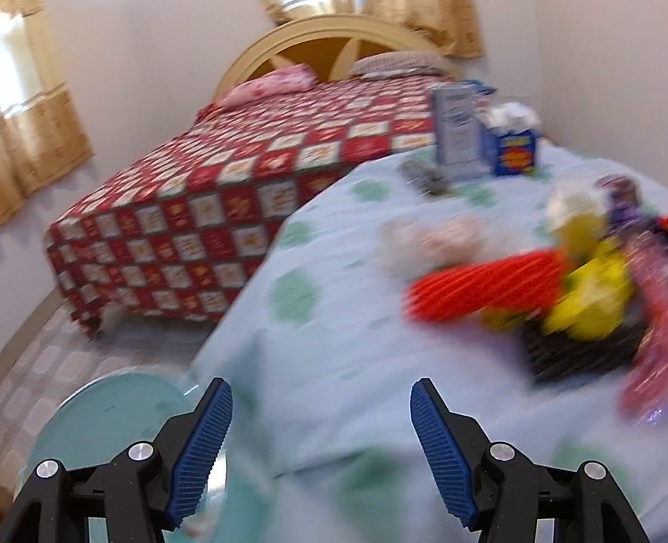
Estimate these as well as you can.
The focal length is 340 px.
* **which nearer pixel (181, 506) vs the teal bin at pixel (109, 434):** pixel (181, 506)
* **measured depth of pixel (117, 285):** 105.9 centimeters
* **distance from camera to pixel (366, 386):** 19.6 centimeters
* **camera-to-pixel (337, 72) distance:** 229.6 centimeters
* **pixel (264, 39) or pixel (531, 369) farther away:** pixel (264, 39)
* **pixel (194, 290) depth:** 97.8 centimeters
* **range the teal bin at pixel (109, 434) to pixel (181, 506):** 31.1 centimeters
